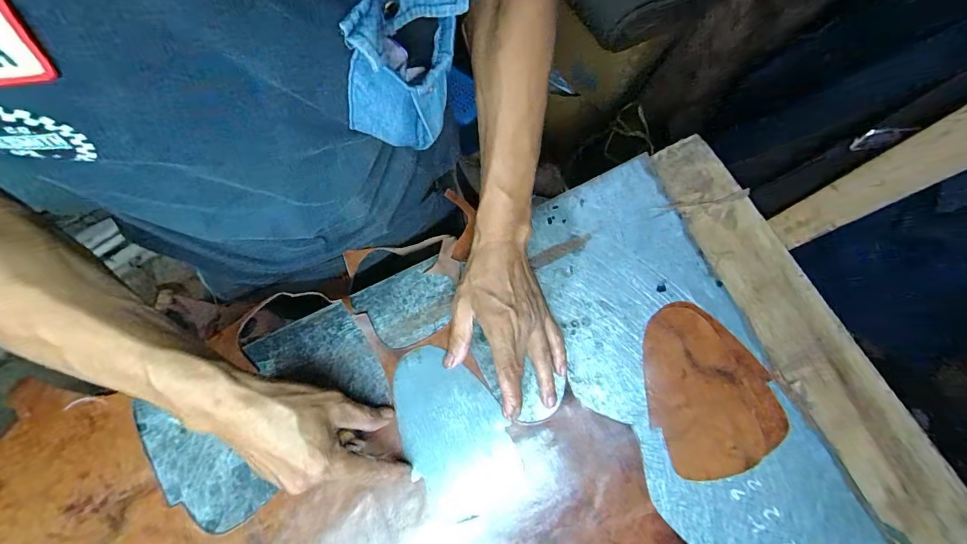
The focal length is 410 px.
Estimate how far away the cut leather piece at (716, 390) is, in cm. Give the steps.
Edge pixels: (662, 306), (748, 470)
True size ≈ 17.6 cm
Apparent size = sqrt((748 - 662)^2 + (470 - 306)^2) = 185 px
Distance = focal length * true size / apparent size = 410 * 17.6 / 185 = 39.0 cm
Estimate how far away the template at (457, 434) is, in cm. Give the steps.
Edge pixels: (427, 345), (483, 514)
True size ≈ 16.7 cm
Apparent size = sqrt((483 - 427)^2 + (514 - 345)^2) = 178 px
Distance = focal length * true size / apparent size = 410 * 16.7 / 178 = 38.5 cm
